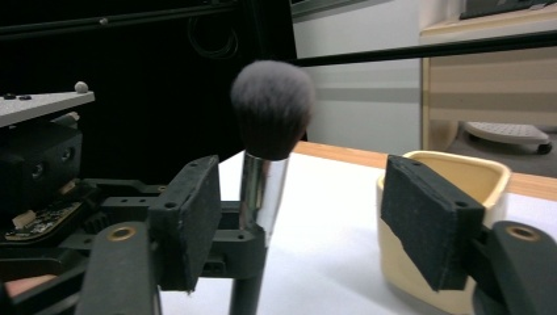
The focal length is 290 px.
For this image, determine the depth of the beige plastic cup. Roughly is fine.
23 cm

